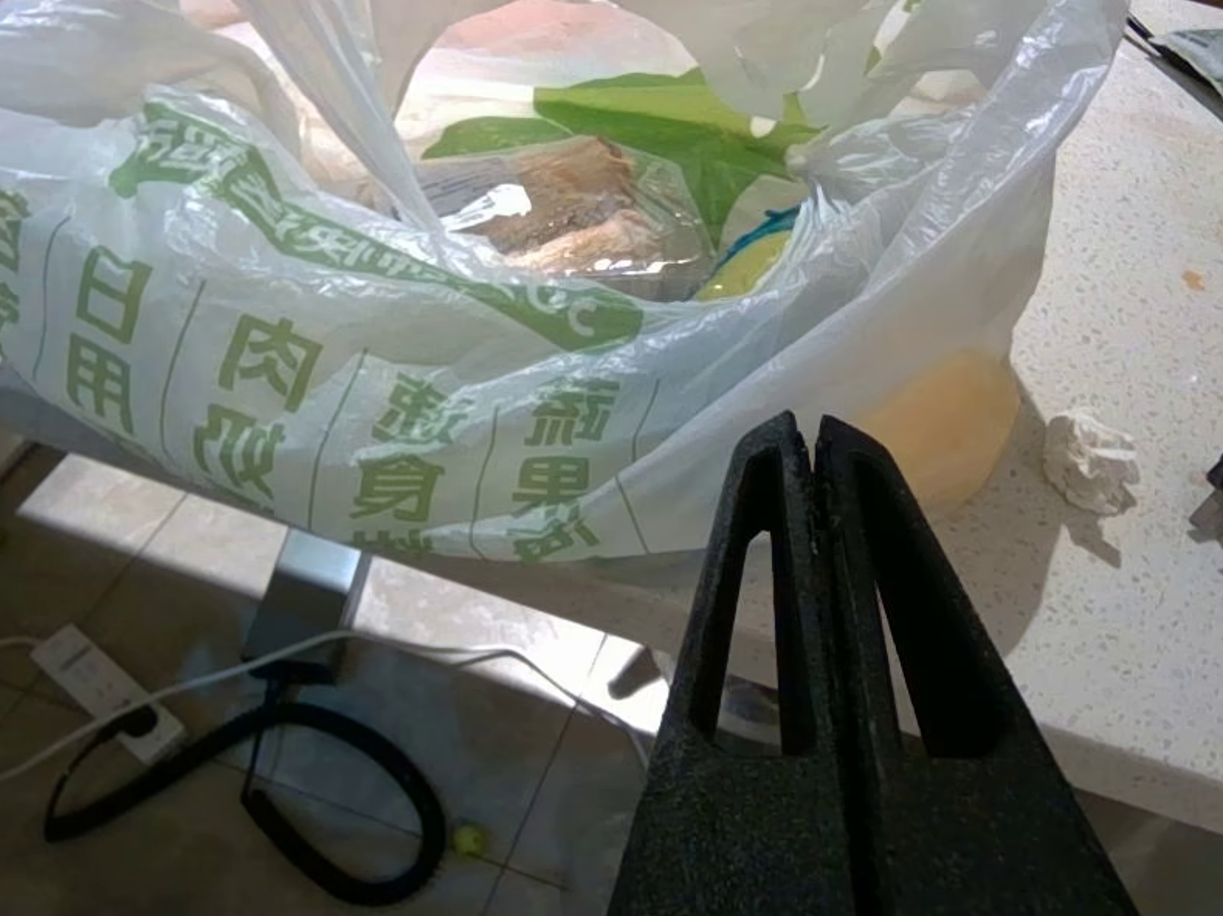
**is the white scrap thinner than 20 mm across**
no

